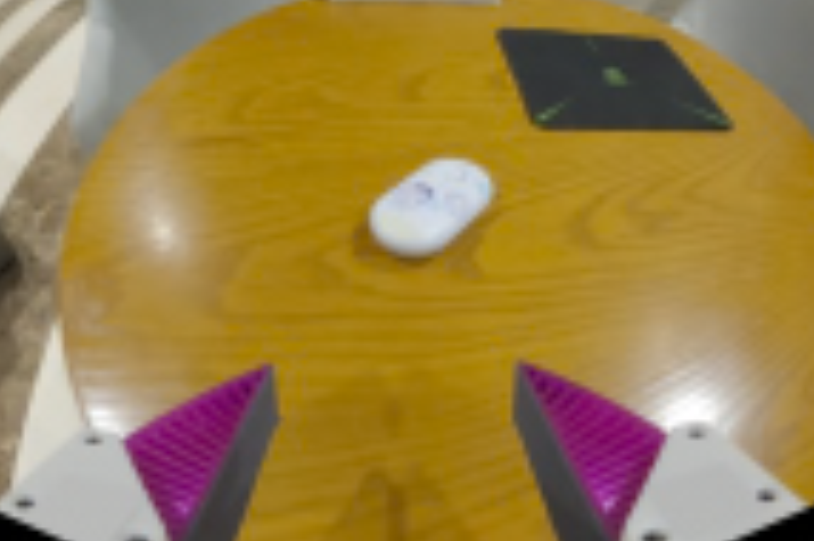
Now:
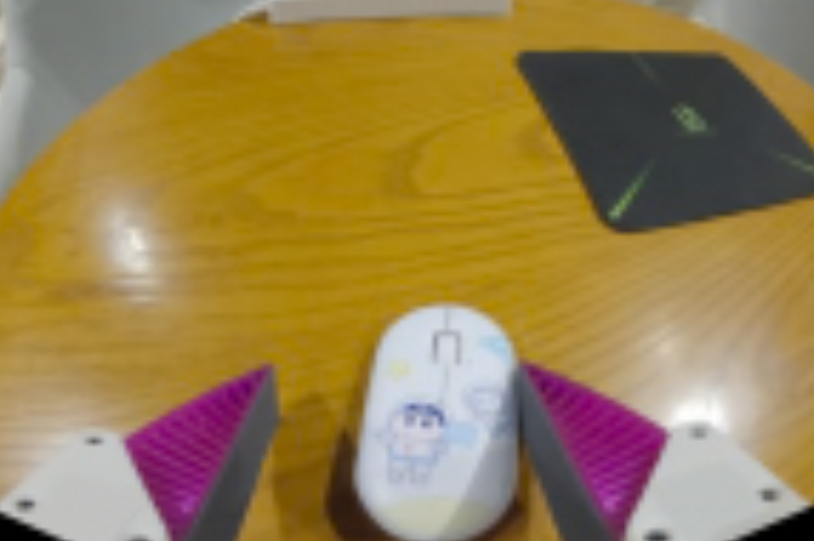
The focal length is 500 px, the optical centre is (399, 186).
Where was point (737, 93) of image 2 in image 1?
[662, 65]
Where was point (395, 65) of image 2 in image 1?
[415, 32]
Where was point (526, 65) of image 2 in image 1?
[503, 38]
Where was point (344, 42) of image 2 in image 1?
[382, 16]
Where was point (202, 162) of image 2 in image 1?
[288, 79]
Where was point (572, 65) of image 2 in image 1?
[536, 39]
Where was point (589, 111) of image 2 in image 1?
[540, 66]
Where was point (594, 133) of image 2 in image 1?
[540, 78]
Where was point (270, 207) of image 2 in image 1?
[332, 103]
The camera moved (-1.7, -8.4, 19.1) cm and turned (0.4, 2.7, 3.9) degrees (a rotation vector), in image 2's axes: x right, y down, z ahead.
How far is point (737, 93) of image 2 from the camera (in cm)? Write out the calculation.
In image 1: (662, 65)
Lens distortion: too large to triangulate
Estimated depth ≈ 37.4 cm
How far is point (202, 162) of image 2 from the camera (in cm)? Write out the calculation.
In image 1: (288, 79)
Lens distortion: too large to triangulate
Estimated depth ≈ 31.5 cm
